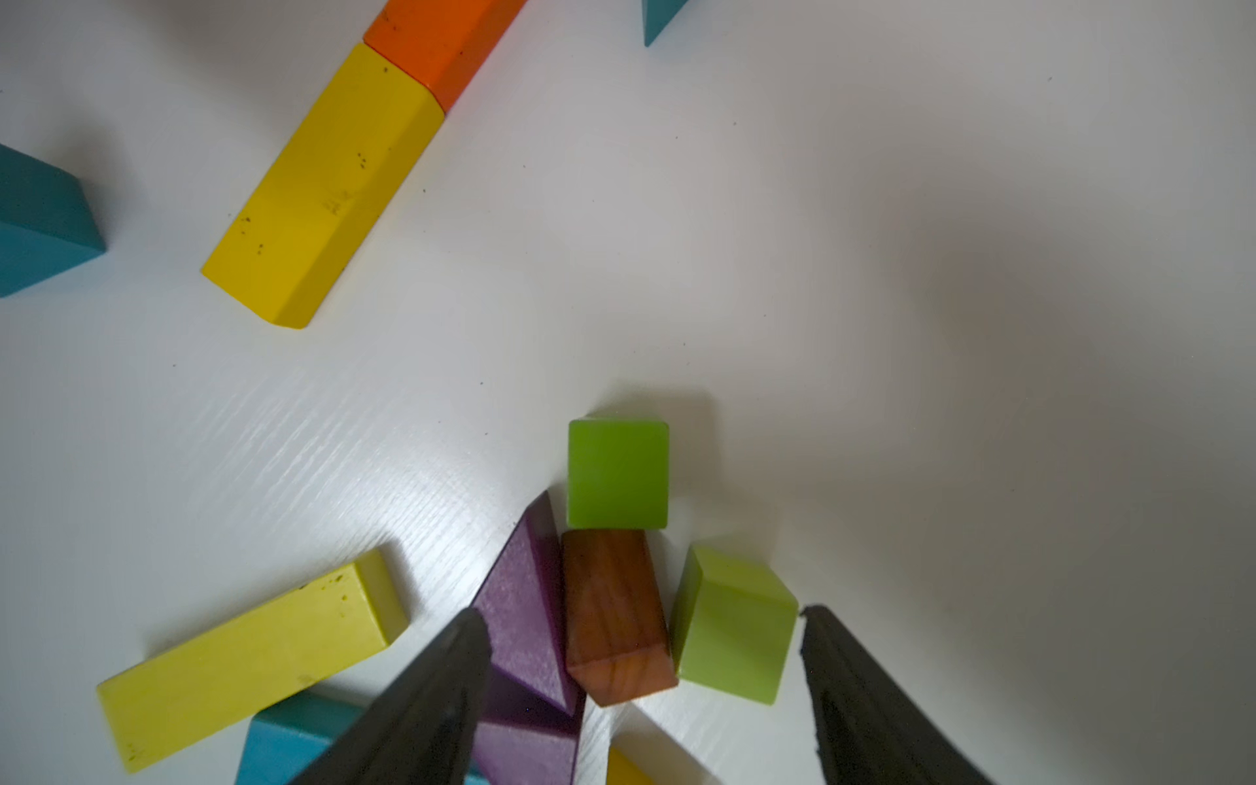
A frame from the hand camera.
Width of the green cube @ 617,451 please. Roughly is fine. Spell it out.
three centimetres
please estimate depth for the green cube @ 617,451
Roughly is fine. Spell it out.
thirteen centimetres
